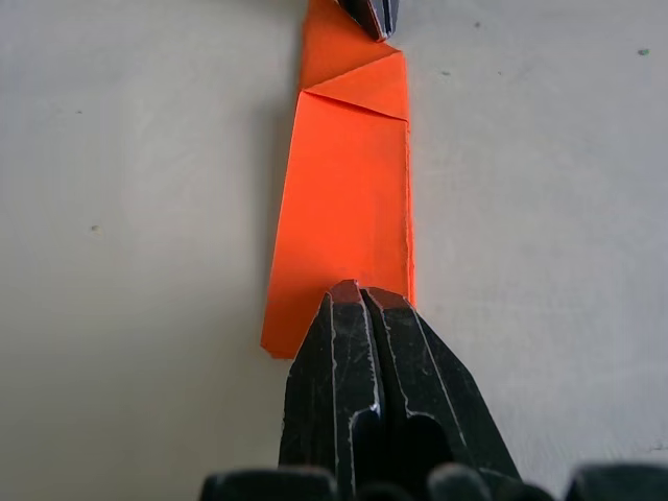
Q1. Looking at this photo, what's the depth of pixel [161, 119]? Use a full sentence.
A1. The photo places pixel [161, 119] at a depth of 13.7 centimetres.

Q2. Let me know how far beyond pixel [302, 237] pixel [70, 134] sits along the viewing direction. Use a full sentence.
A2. Pixel [70, 134] is farther from the camera than pixel [302, 237] by 2.7 centimetres.

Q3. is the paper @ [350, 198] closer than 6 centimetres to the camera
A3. No.

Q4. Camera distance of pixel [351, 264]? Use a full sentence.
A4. The distance from the camera to pixel [351, 264] is 10.6 centimetres.

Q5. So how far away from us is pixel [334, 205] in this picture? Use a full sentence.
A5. The photo places pixel [334, 205] at a depth of 11.2 centimetres.

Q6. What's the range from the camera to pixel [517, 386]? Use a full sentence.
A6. The scene depth at pixel [517, 386] is 9.9 centimetres.

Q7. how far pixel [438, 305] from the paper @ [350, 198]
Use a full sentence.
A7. The Euclidean distance from pixel [438, 305] to the paper @ [350, 198] measures 3.7 centimetres.

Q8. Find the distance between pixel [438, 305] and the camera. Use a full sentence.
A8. From where the picture was taken, pixel [438, 305] is about 10.6 centimetres away.

